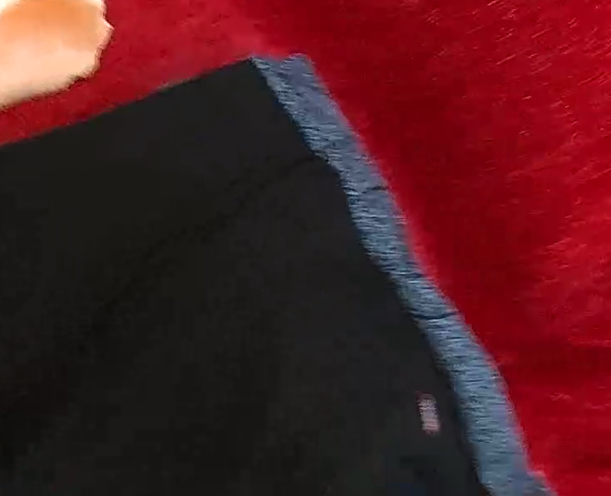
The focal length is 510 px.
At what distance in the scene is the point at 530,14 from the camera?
0.602 feet

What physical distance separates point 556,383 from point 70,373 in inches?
10.95

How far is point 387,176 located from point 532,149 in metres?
0.07

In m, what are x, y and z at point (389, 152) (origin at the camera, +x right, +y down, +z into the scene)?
(0.042, -0.047, 0.247)

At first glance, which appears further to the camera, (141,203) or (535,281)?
(535,281)

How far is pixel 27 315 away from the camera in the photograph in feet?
0.33

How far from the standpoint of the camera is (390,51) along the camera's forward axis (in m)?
0.22

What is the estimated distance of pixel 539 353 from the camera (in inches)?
10.79

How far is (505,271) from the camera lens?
10.08 inches

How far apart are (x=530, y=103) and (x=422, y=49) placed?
53 millimetres

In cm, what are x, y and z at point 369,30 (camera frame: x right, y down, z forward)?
(3.1, -9.8, 21.5)

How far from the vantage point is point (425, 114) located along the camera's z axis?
0.750ft

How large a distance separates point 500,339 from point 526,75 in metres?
0.15

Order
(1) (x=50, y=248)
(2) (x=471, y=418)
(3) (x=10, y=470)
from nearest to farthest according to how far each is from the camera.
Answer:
1. (3) (x=10, y=470)
2. (1) (x=50, y=248)
3. (2) (x=471, y=418)

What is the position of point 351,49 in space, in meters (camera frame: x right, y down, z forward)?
(0.023, -0.092, 0.224)

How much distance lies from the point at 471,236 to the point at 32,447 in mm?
222

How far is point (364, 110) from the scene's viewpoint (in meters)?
0.24

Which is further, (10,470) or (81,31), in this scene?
(81,31)

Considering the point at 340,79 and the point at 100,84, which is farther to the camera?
the point at 340,79

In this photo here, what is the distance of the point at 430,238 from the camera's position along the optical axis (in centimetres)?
26.4

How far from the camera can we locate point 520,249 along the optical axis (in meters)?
0.24

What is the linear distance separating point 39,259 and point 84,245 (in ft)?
0.04

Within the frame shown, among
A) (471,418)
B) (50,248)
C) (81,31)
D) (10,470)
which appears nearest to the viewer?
(10,470)
